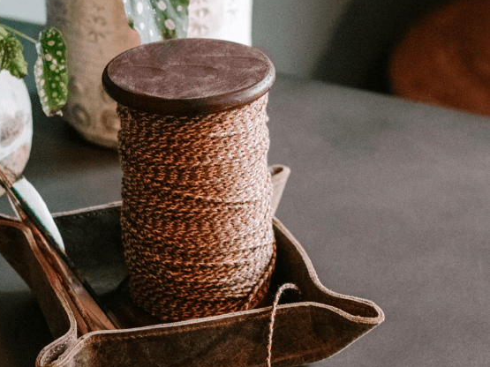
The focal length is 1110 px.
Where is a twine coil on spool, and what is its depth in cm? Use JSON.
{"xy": [195, 174], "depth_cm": 59.6}
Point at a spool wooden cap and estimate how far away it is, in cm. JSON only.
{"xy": [189, 76], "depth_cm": 60.4}
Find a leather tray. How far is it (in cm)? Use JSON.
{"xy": [174, 340], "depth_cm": 57.8}
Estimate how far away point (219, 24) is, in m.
0.815
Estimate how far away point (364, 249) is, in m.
0.719
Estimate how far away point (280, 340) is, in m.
0.591
